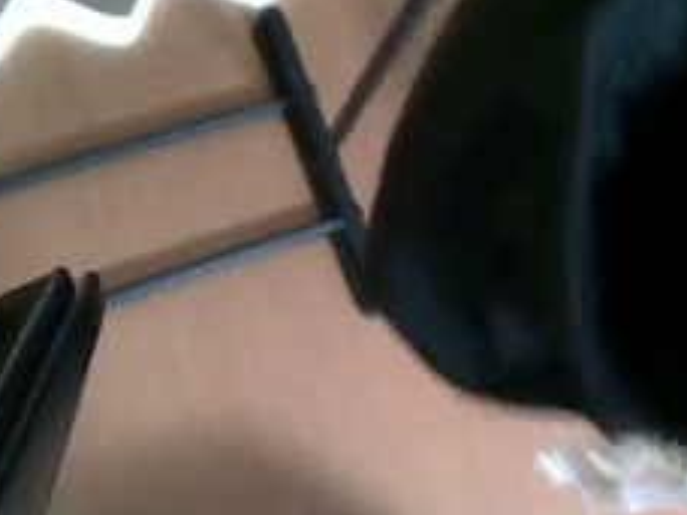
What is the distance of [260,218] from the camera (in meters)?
1.202

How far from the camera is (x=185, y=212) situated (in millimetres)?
1182

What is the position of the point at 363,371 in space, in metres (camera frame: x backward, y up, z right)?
(-1.225, -0.142, 0.025)

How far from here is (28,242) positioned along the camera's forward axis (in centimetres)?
112.5

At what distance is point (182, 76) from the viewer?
4.011 ft

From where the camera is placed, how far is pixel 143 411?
115.0 cm

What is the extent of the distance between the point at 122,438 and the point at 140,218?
10.11 inches

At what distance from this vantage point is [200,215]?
1.185 m

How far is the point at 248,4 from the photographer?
1266 mm

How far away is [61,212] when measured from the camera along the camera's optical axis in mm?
1145

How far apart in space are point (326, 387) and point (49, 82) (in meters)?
0.485

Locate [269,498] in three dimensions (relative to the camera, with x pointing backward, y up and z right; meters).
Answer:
(-1.158, -0.286, -0.088)

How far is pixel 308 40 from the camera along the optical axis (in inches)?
49.87

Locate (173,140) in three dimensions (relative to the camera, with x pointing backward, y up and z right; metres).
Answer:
(-1.196, 0.140, -0.202)
